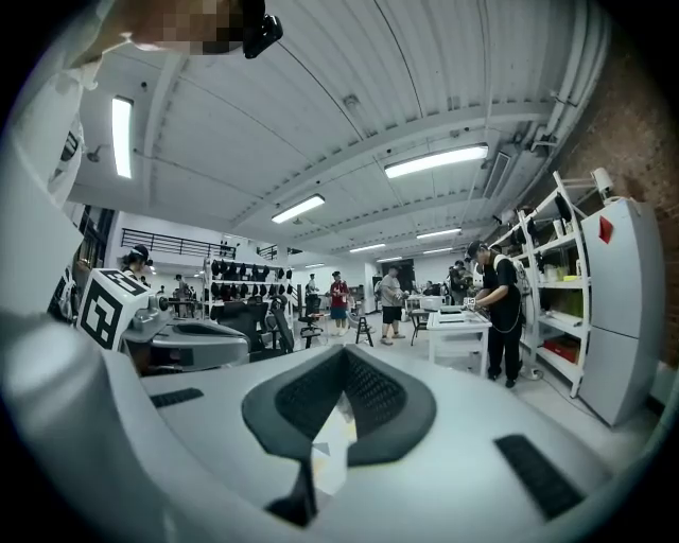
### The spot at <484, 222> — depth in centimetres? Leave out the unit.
364

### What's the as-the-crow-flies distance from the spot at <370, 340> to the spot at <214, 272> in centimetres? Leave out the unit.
314

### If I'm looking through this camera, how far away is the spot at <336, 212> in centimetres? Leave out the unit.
351

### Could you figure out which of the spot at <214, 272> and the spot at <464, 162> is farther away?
spot at <214, 272>

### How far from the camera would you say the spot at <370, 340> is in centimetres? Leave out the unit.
264

